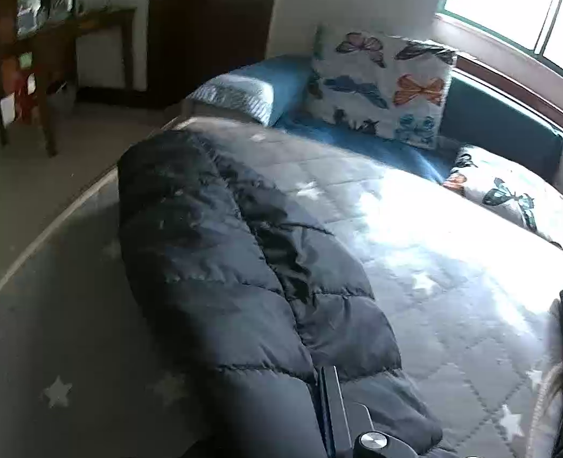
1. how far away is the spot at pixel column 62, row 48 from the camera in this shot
about 186.9 cm
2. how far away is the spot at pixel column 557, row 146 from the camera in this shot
about 107.3 cm
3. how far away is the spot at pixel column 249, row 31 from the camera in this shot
about 157.1 cm
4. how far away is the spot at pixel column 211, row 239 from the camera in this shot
about 13.8 cm
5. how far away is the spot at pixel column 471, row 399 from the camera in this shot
about 16.5 cm
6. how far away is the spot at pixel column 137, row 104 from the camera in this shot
about 205.9 cm
